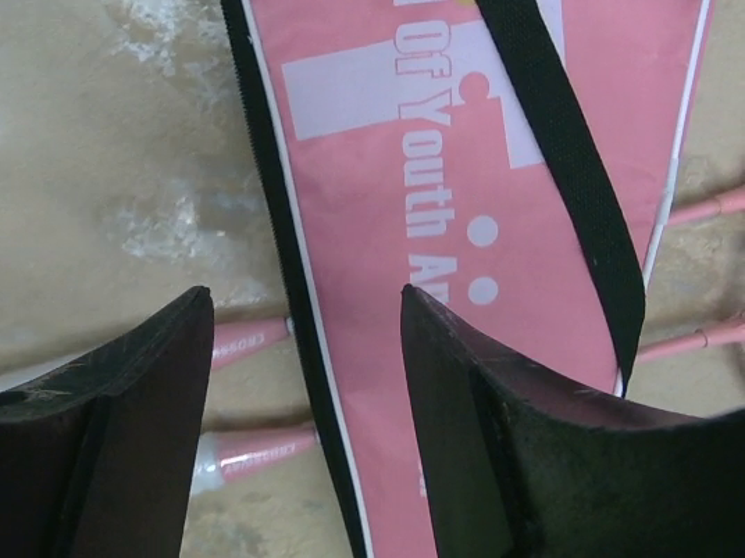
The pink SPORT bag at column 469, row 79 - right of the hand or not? yes
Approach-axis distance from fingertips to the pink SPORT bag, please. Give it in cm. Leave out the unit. 8.5
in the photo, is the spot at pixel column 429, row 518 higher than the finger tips no
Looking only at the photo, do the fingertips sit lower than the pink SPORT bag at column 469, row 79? yes
